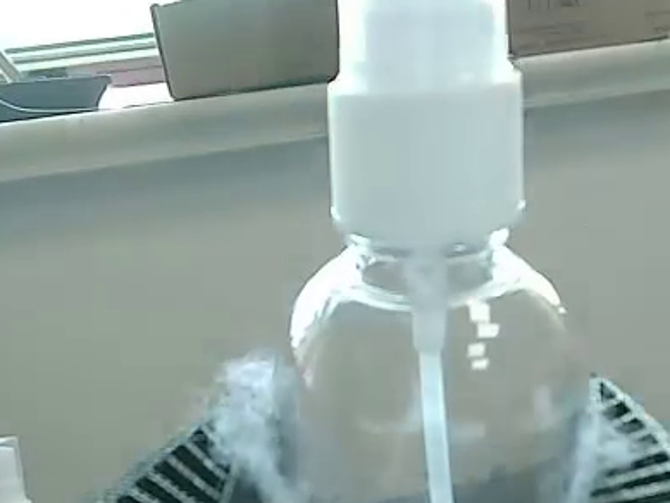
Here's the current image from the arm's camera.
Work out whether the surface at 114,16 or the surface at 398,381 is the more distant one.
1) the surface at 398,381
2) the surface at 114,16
2
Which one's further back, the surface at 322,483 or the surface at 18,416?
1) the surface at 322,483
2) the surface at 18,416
2
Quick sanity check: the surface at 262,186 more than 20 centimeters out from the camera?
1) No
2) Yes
2
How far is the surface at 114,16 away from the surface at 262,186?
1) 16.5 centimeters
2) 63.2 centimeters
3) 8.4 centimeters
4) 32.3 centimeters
4
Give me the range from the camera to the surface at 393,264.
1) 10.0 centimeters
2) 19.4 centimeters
1
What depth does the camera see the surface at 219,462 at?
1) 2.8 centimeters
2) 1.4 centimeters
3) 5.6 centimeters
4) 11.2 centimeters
4
